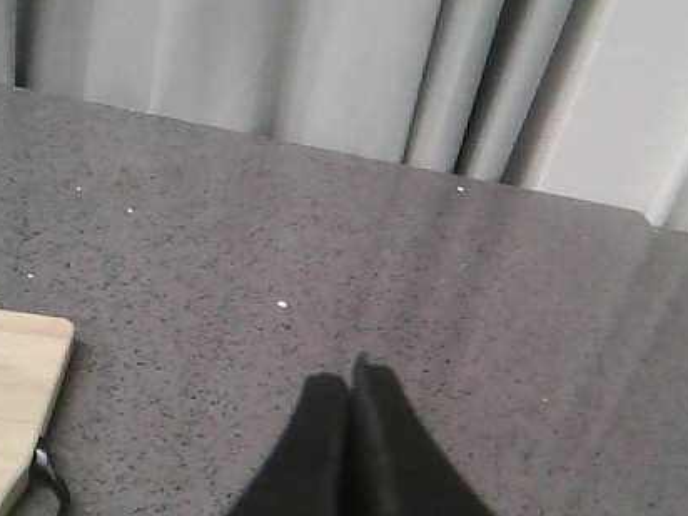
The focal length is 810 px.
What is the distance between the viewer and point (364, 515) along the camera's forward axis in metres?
0.091

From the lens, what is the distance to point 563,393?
0.523 metres

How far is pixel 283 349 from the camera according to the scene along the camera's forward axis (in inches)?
19.46

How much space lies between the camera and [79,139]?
2.131 feet

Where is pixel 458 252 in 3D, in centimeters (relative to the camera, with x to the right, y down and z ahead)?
(9.0, -0.4, 63.9)

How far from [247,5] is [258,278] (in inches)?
10.10

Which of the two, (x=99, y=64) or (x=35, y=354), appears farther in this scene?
(x=99, y=64)

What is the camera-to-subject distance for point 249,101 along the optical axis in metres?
0.721

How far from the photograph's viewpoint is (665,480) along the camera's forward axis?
0.477 m

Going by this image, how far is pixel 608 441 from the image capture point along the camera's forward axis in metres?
0.494

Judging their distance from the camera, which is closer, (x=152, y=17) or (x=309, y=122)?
(x=152, y=17)

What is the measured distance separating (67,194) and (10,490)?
10.74 inches

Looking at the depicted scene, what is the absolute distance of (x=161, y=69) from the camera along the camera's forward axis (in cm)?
69.9

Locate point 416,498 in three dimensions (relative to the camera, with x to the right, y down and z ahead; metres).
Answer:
(0.007, 0.024, 0.082)

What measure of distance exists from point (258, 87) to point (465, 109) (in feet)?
0.612

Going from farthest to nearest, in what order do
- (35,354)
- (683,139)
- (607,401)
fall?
(683,139), (607,401), (35,354)

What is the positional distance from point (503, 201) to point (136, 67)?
0.347 metres

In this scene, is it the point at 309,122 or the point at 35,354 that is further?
the point at 309,122

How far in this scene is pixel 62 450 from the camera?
0.399 metres

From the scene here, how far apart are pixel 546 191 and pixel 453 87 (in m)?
0.143

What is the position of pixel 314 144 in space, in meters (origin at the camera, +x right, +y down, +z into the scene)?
(-0.027, -0.105, 0.750)

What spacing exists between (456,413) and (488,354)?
0.222 feet

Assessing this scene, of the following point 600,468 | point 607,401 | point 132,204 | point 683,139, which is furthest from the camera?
point 683,139
